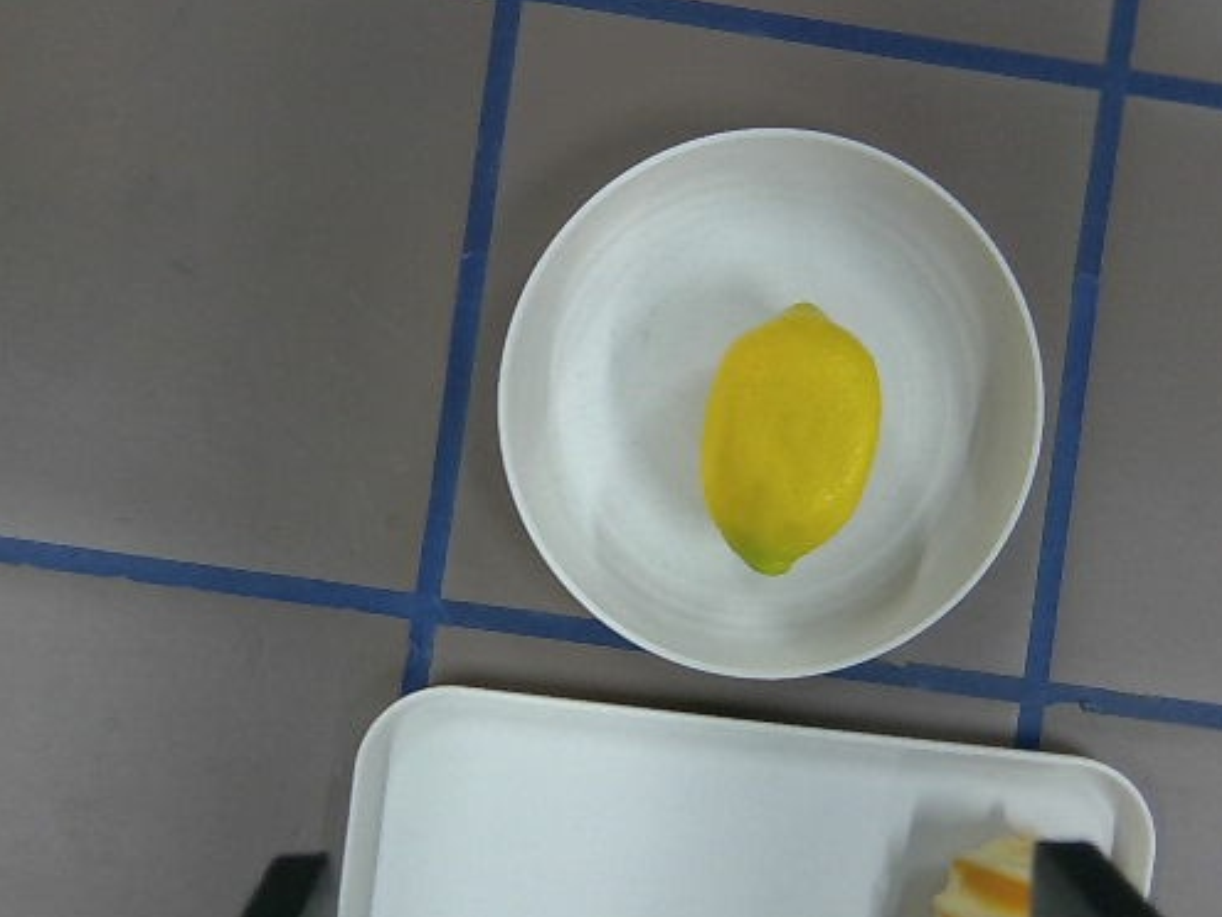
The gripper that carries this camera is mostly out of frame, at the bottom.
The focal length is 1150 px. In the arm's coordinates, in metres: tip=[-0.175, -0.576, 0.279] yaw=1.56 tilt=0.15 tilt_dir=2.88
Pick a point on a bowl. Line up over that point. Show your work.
Bowl: pixel (742, 225)
Going straight down, the gripper lands at: (598, 639)
Offset right in the picture ≈ 0.058 m
Offset up in the picture ≈ 0.157 m
Picture right, in the arm's axes = (cos(yaw), sin(yaw)) = (cos(1.56), sin(1.56)) = (0.011, 1.000)
Picture up, in the arm's axes = (-sin(yaw), cos(yaw)) = (-1.000, 0.011)
Move = offset right × picture right + offset up × picture up = 0.058 × (0.011, 1.000) + 0.157 × (-1.000, 0.011) = (-0.156, 0.060) m
New position = tip + move = (-0.175, -0.576) + (-0.156, 0.060) = (-0.331, -0.516) m
Distance to move = √((-0.156)² + 0.060²) = 0.167 m
Lined up before the move (within 0.02 m)? 0.167 ≥ 0.02, so no
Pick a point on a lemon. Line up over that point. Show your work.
Lemon: pixel (797, 388)
Going straight down, the gripper lands at: (598, 639)
Offset right in the picture ≈ 0.066 m
Offset up in the picture ≈ 0.090 m
Picture right, in the arm's axes = (cos(yaw), sin(yaw)) = (cos(1.56), sin(1.56)) = (0.011, 1.000)
Picture up, in the arm's axes = (-sin(yaw), cos(yaw)) = (-1.000, 0.011)
Move = offset right × picture right + offset up × picture up = 0.066 × (0.011, 1.000) + 0.090 × (-1.000, 0.011) = (-0.089, 0.067) m
New position = tip + move = (-0.175, -0.576) + (-0.089, 0.067) = (-0.264, -0.509) m
Distance to move = √((-0.089)² + 0.067²) = 0.111 m
Lined up before the move (within 0.02 m)? 0.111 ≥ 0.02, so no
